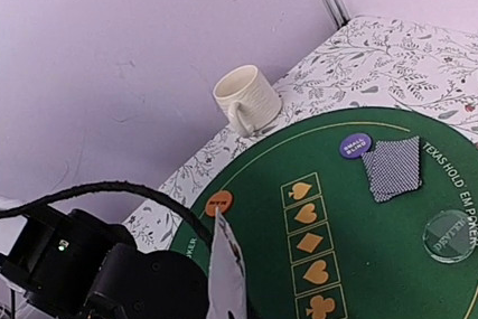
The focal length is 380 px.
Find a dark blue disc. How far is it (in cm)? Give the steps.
Location: (356, 144)
Edge pixels: (339, 146), (371, 146)
Size in pixels = 371 - 339 = 32 px
True size: about 4.5 cm
Depth = focal length * true size / size in pixels = 380 * 4.5 / 32 = 53.4 cm
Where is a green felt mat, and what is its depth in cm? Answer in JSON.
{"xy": [411, 309], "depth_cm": 34.6}
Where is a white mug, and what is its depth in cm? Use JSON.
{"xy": [246, 100], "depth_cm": 62.1}
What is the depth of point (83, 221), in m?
0.283
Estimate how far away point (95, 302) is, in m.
0.225
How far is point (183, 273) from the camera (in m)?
0.229
